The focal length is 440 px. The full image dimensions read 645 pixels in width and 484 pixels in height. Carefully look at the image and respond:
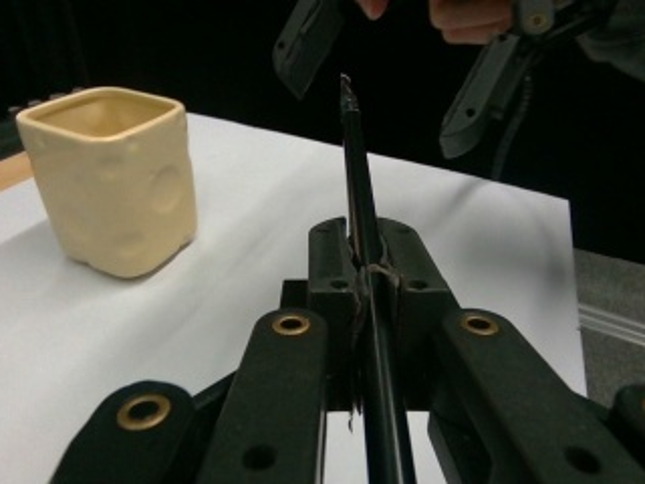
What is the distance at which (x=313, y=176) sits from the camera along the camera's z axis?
1.529ft

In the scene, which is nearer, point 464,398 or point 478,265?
point 464,398

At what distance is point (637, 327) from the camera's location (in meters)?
1.185

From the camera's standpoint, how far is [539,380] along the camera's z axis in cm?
6.1

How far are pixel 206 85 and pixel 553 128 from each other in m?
0.913

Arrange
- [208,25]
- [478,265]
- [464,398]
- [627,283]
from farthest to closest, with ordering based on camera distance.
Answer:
[627,283] → [208,25] → [478,265] → [464,398]

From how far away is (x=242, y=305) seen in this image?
0.997 ft

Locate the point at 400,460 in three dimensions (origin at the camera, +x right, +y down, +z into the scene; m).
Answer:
(0.011, 0.032, 0.064)

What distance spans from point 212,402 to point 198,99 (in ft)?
4.268

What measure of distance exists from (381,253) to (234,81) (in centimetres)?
117.0

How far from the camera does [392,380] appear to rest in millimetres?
74

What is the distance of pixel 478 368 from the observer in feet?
0.208

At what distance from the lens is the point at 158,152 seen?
0.929 ft

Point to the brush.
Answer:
(357, 172)

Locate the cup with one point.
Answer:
[115, 182]

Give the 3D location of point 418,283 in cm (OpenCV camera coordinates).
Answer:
(1.8, 0.8, 8.3)

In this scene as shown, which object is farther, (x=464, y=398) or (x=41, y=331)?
(x=41, y=331)

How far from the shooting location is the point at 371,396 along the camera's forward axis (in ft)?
0.240

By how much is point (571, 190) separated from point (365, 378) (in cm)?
126.5
